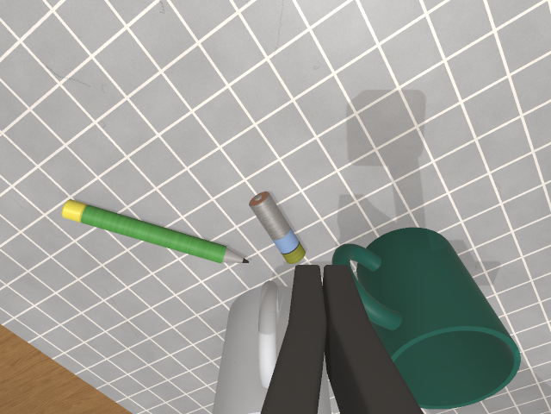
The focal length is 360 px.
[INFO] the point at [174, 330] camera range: 29.2 centimeters
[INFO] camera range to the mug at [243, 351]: 22.3 centimeters
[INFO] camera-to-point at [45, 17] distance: 17.8 centimeters
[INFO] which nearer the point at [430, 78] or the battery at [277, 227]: the point at [430, 78]
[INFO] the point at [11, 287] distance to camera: 27.1 centimeters
